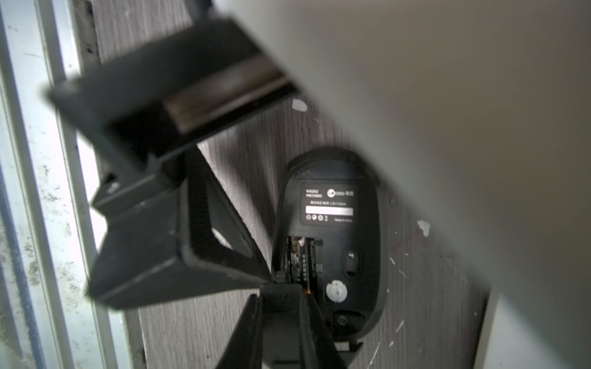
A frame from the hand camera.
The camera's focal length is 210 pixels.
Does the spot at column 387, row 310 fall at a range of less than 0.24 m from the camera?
Yes.
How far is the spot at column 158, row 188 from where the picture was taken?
0.054 m.
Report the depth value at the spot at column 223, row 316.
0.138 m.
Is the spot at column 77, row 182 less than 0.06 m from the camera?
No.
